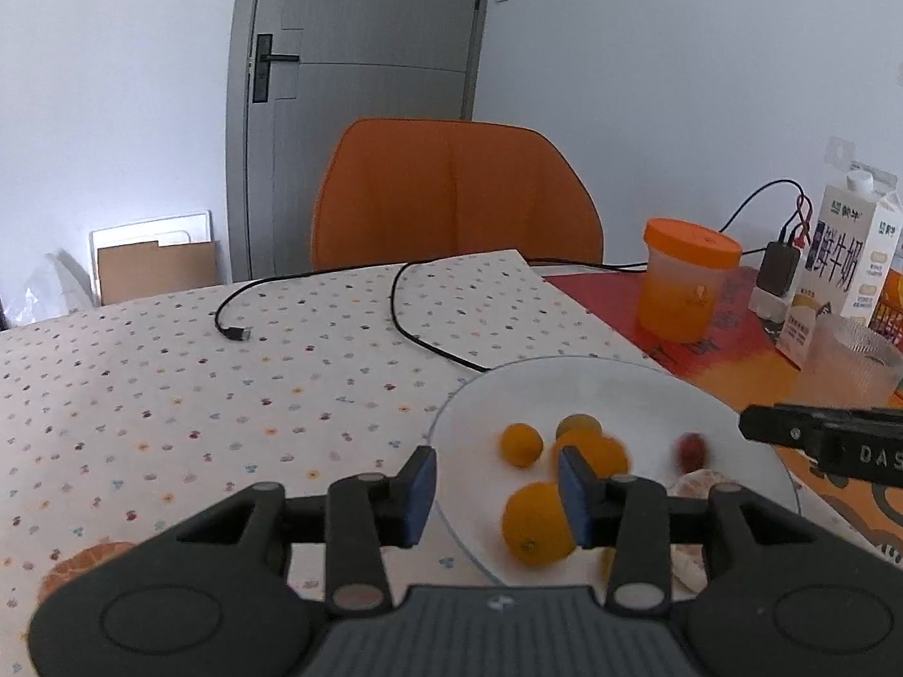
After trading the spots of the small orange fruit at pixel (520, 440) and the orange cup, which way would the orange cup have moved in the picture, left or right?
left

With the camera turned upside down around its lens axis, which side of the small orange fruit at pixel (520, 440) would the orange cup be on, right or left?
left

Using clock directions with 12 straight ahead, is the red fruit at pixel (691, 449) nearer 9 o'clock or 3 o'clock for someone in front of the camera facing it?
9 o'clock

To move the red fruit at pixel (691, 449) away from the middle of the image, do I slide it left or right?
right

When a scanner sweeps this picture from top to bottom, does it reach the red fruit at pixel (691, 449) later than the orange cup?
yes

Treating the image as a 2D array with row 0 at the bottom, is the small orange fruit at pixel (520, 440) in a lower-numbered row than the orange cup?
yes

